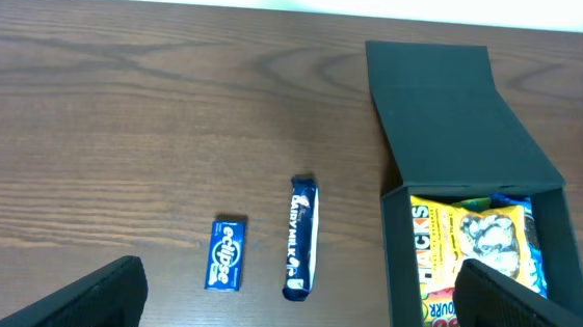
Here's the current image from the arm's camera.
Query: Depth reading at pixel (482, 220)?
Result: 394 millimetres, roughly.
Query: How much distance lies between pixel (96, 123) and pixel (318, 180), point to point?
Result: 302 millimetres or so.
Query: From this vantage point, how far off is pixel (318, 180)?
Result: Estimated at 449 millimetres.
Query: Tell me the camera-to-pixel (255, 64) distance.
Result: Around 486 millimetres.
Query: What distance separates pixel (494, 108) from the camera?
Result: Around 473 millimetres.
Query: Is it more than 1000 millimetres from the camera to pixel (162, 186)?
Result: nope
